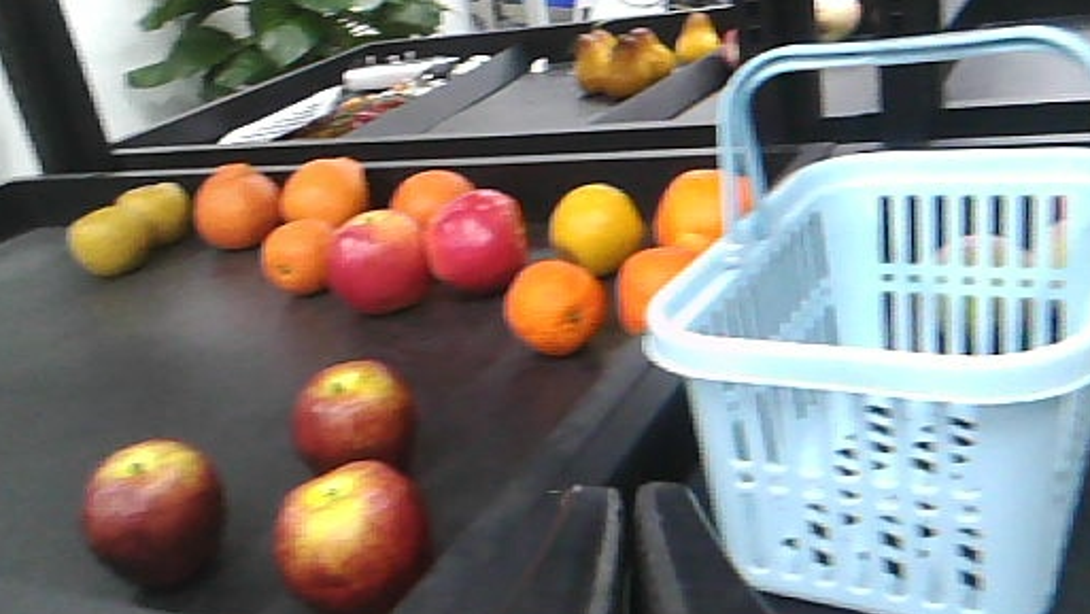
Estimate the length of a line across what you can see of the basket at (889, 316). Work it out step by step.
Real size: about 26.9 cm
Edges: (819, 599), (960, 34)
Size in pixels = sqrt((960 - 819)^2 + (599 - 34)^2) = 582 px
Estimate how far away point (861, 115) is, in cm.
106.4
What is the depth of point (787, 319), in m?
0.62
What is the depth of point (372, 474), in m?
0.55
